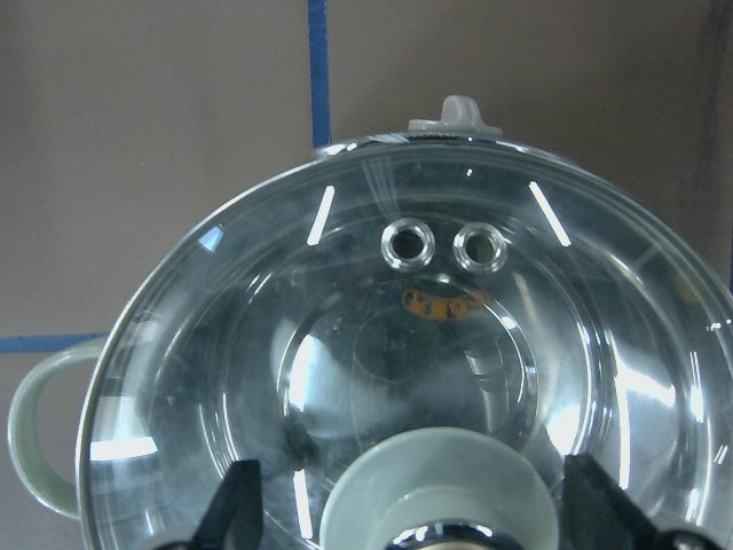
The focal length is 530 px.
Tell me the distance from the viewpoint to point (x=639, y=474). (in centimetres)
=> About 22 centimetres
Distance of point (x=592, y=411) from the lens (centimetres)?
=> About 24 centimetres
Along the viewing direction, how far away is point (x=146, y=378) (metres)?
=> About 0.19 metres
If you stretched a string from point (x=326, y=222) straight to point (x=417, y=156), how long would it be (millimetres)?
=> About 41 millimetres
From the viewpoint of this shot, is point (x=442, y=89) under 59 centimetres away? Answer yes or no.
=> Yes
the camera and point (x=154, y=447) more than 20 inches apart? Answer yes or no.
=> No
